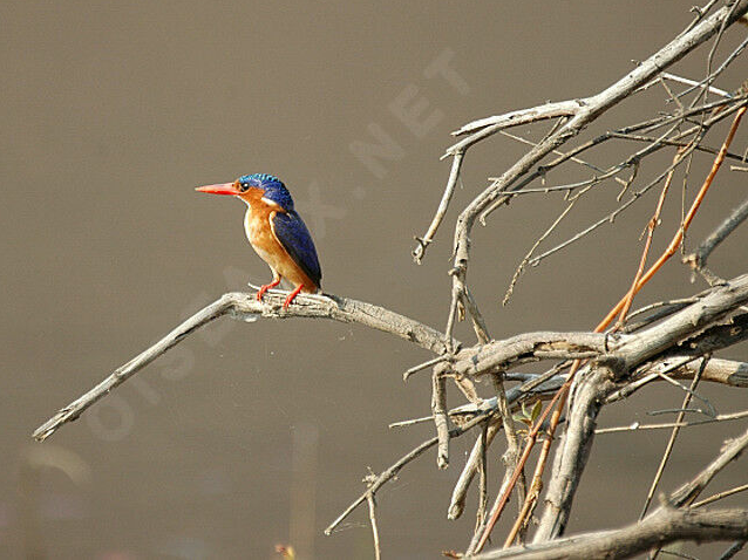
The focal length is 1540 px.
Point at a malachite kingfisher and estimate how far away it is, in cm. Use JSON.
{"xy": [276, 232], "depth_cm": 120.0}
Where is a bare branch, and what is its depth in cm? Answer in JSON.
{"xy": [255, 309], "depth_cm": 104.0}
